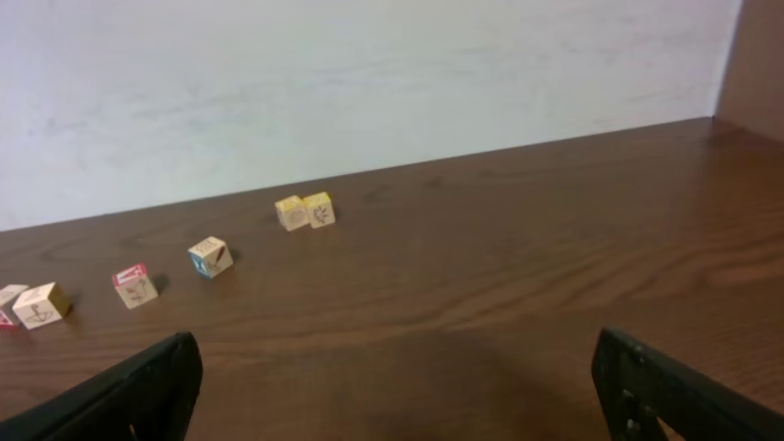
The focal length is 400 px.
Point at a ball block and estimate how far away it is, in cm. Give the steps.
Position in the image: (211, 256)
Endpoints: (194, 265), (228, 248)
Size in pixels = √((228 − 194)² + (265 − 248)²) = 38 px
True size ≈ 3.8 cm
Depth = focal length × true size ÷ size in pixels = 400 × 3.8 ÷ 38 = 40.0 cm
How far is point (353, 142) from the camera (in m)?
0.583
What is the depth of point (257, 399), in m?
0.288
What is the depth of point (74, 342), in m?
0.370
